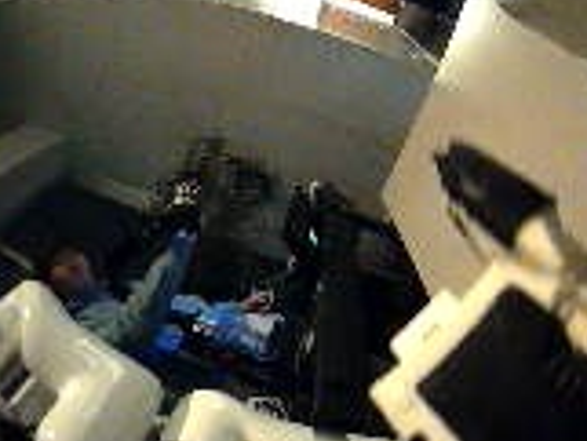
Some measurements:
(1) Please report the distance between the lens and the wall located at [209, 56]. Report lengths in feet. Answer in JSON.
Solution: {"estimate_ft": 5.5}
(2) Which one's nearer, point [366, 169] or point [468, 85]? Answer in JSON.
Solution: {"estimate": "point [468, 85]"}
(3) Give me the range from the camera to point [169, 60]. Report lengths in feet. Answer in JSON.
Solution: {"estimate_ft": 5.7}
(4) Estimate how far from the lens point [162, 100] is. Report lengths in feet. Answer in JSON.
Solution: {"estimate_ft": 6.4}
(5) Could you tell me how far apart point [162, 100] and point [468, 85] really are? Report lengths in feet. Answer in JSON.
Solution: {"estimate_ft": 7.0}
